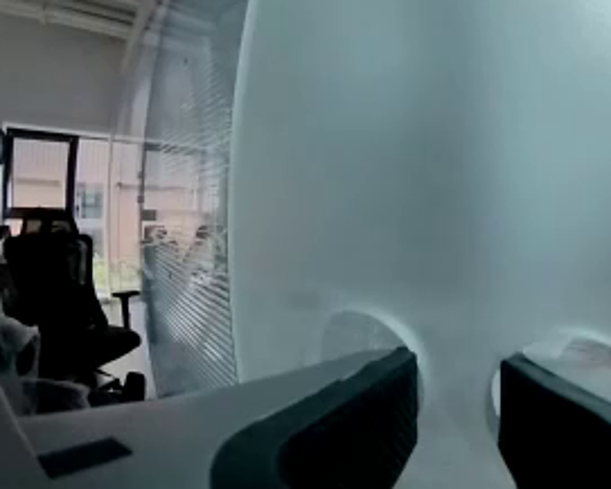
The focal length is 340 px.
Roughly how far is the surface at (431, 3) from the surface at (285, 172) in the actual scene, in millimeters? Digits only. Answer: 330
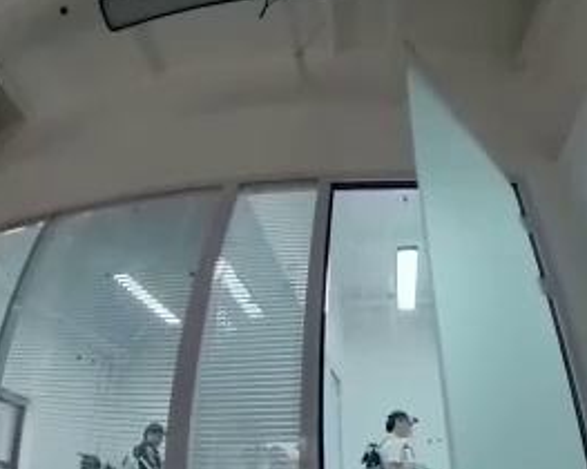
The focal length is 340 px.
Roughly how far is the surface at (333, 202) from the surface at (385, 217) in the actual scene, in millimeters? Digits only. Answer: 2180
